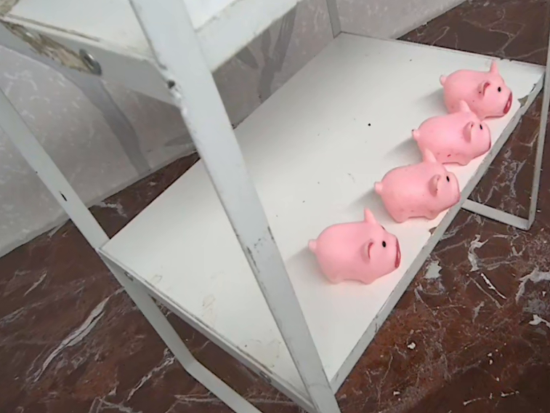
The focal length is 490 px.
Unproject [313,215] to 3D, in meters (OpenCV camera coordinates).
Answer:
(0.027, 0.006, 0.318)

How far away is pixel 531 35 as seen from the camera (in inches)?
26.46

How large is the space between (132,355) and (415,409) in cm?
27.7

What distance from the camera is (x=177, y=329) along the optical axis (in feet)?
1.648

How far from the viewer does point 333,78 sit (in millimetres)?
422

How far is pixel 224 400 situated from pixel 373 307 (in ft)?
0.739

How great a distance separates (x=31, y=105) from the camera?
2.080 ft

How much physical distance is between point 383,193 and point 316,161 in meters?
0.079

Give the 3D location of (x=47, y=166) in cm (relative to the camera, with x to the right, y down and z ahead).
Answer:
(-13.5, -2.2, 31.5)

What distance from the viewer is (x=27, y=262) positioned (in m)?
0.641

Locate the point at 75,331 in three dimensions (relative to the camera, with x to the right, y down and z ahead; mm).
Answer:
(-204, 124, 540)

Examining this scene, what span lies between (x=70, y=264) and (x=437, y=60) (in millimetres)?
471

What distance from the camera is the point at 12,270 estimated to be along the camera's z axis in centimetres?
64.1

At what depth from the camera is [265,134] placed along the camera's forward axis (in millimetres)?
394

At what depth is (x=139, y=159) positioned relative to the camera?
2.381 ft

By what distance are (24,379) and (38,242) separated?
0.195m

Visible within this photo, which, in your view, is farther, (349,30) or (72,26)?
(349,30)

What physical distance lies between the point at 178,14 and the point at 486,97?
0.265 m

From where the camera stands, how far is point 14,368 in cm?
53.2
